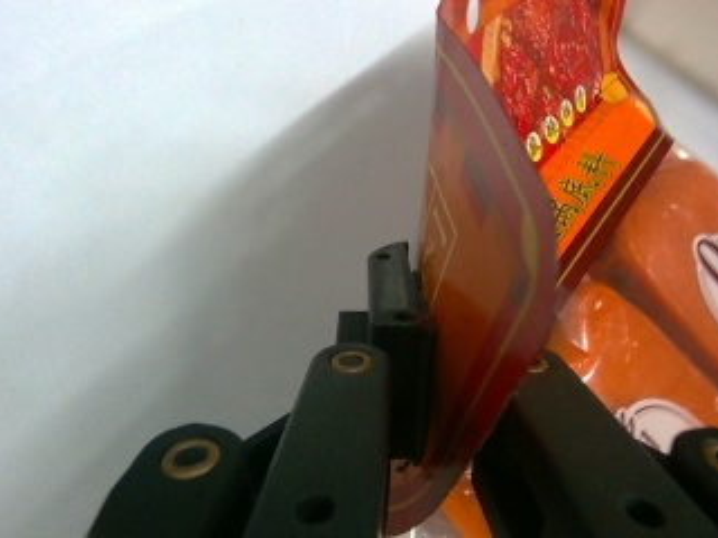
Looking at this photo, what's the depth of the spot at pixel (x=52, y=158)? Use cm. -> 12.7 cm
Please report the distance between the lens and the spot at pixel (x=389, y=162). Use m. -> 0.153 m
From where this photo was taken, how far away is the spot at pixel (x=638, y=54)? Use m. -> 0.213 m
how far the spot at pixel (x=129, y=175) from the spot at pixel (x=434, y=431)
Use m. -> 0.102 m
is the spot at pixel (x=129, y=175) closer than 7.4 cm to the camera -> no
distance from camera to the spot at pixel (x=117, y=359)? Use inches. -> 4.3 in
